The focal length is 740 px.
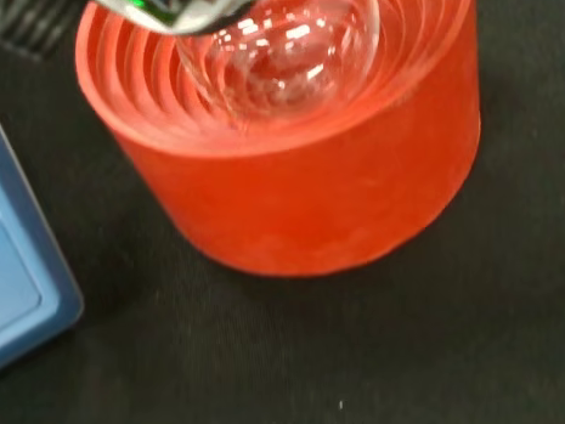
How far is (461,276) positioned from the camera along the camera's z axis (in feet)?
0.585

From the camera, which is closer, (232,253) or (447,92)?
(447,92)

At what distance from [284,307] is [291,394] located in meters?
0.022

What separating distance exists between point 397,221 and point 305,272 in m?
0.026

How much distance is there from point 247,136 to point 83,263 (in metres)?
0.065

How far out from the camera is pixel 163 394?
7.08 inches

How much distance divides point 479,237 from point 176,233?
0.262 feet

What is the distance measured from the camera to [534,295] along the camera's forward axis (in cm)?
17.2

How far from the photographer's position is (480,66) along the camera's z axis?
0.209m

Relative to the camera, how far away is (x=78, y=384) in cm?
18.6

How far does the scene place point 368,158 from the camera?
15.6cm

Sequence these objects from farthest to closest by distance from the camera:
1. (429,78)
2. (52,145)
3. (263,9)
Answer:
(52,145) → (263,9) → (429,78)

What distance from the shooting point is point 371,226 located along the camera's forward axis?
173mm

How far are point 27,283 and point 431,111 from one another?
98mm

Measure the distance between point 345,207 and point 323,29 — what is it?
43 millimetres

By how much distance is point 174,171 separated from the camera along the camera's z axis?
0.528 ft

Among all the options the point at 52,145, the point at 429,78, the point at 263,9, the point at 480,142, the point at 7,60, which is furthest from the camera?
the point at 7,60

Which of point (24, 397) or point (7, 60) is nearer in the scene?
point (24, 397)

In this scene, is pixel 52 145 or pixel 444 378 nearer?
pixel 444 378

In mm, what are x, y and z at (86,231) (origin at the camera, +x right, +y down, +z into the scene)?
(-55, 5, 211)

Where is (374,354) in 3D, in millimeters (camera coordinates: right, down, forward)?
(22, 33, 173)

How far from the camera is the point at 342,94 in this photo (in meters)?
0.175

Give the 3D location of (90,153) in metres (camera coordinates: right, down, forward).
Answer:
(-0.058, -0.018, 0.225)
